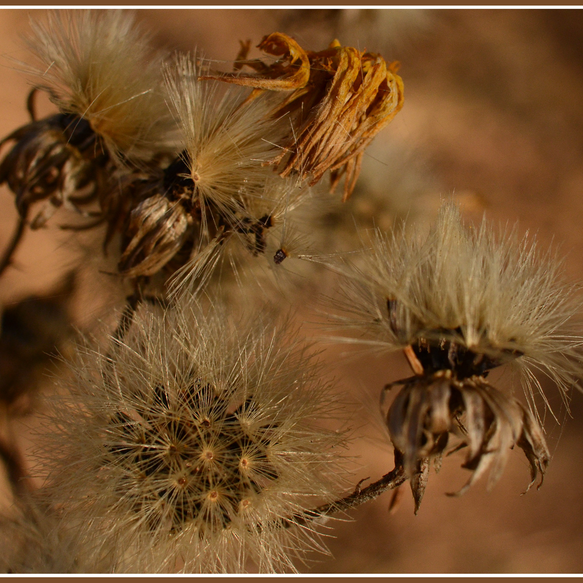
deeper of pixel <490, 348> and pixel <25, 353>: pixel <25, 353>
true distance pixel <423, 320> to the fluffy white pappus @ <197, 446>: 0.7 in
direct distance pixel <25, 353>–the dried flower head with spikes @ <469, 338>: 1.8 in
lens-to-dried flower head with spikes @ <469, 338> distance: 1.6 in
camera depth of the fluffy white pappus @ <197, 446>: 1.8 in
